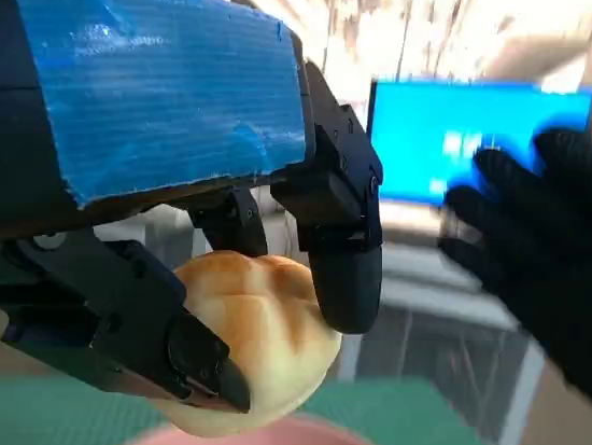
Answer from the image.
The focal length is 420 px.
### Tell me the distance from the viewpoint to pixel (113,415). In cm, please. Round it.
41 centimeters

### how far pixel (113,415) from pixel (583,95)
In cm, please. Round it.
130 centimeters

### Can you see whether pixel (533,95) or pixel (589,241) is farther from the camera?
Pixel (533,95)

